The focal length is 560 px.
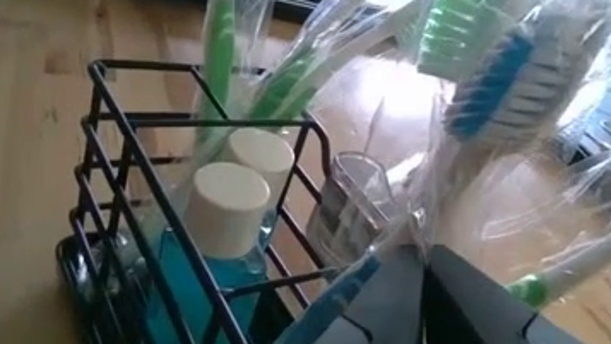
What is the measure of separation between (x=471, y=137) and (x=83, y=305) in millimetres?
182

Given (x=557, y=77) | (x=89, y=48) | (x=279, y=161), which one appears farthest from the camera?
(x=89, y=48)

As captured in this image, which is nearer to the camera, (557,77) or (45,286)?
(557,77)

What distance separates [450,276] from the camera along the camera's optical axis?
0.281 feet

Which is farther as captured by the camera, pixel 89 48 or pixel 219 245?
pixel 89 48

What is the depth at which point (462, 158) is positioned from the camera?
0.11 meters

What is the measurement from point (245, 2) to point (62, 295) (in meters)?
0.14

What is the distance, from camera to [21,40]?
403 mm

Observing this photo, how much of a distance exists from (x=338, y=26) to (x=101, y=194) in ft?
0.54

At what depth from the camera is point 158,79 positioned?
16.44 inches

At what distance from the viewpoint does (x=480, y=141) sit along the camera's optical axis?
0.11 metres

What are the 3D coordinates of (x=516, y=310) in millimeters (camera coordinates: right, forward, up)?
(29, 73, -19)

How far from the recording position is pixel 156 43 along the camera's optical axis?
46.2 centimetres

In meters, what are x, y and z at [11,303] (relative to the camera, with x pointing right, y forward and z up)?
(-0.115, 0.235, -0.052)

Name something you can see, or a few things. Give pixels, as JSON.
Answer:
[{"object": "toothbrushes", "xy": [382, 231]}]

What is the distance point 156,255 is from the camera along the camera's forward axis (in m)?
0.17

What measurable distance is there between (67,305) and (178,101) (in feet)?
0.63

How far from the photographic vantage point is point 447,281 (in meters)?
0.08
